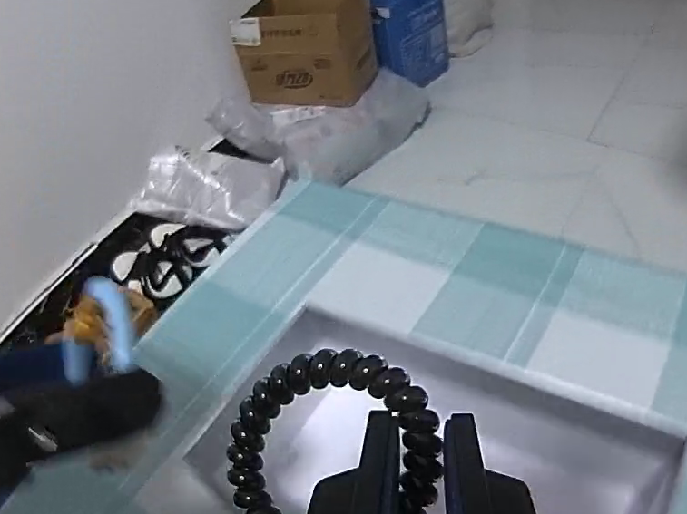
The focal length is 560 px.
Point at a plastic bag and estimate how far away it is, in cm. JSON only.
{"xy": [324, 143], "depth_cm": 106.9}
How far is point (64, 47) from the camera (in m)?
0.800
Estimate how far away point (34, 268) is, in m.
0.894
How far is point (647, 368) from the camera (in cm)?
28.6
